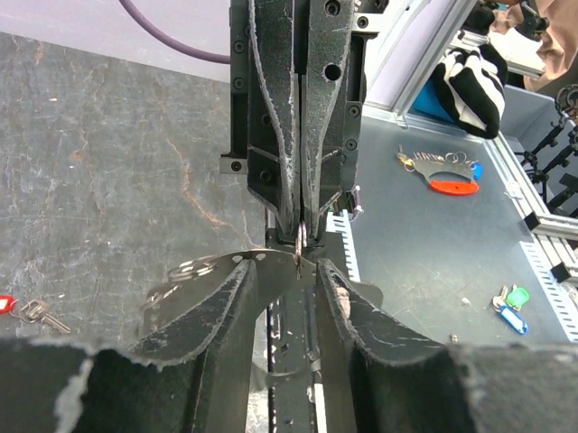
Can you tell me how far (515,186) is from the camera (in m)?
0.81

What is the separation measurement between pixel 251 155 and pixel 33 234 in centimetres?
36.3

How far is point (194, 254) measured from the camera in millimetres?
489

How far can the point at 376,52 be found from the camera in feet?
2.39

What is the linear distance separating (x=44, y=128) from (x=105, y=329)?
319mm

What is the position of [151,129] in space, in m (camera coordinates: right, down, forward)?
(-0.214, -0.135, 0.605)

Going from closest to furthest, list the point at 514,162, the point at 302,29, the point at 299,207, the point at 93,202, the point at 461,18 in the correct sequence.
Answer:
the point at 299,207, the point at 302,29, the point at 93,202, the point at 461,18, the point at 514,162

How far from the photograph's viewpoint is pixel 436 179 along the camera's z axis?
0.73 metres

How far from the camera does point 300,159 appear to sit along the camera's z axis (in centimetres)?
15.8

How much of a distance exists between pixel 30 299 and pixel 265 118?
1.150ft

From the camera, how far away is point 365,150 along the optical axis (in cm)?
73.5

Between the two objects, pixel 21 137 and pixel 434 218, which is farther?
pixel 434 218

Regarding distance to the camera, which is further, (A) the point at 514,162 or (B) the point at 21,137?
(A) the point at 514,162

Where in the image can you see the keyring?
[37,311]

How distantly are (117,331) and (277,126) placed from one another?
0.34 m

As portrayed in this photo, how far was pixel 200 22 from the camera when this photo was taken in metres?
0.69

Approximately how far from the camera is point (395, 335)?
79 mm

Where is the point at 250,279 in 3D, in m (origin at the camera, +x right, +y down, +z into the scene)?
(-0.012, 0.020, 0.126)
